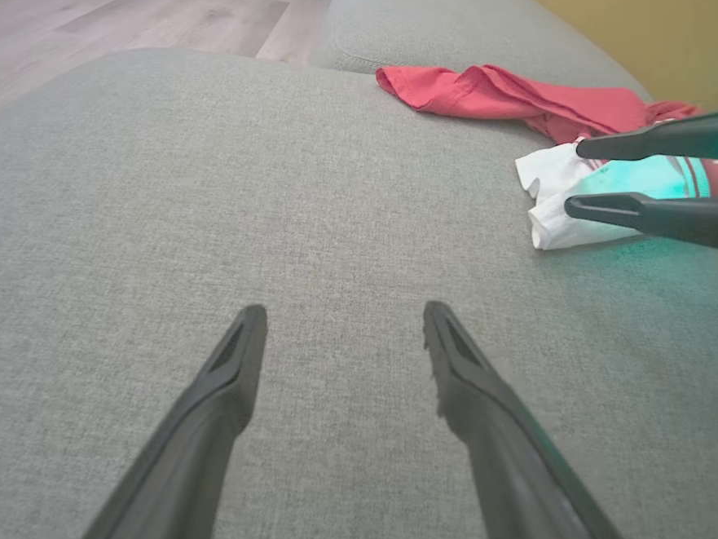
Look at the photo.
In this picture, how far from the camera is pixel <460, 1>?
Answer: 76.3 cm.
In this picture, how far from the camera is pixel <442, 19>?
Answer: 64.8 cm.
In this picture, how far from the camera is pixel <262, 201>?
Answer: 21.9 cm.
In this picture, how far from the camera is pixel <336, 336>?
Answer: 17.0 cm.
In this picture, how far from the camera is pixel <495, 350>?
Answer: 17.8 cm.
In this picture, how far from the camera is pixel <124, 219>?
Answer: 19.8 cm.
